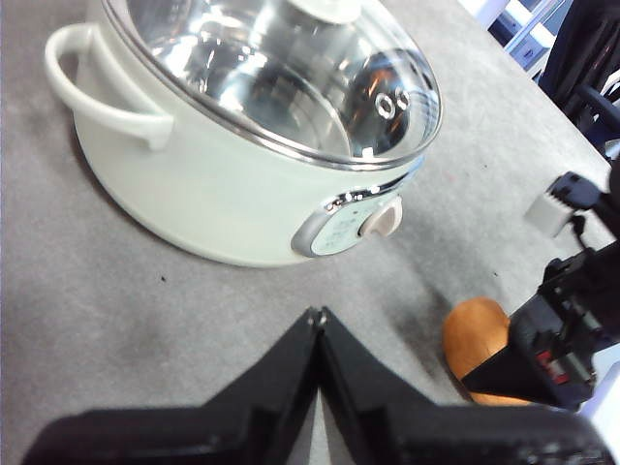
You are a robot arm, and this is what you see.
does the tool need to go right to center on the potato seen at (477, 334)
Yep.
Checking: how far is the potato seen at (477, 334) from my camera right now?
353 mm.
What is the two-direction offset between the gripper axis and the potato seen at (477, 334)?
Right 127 mm, then down 129 mm.
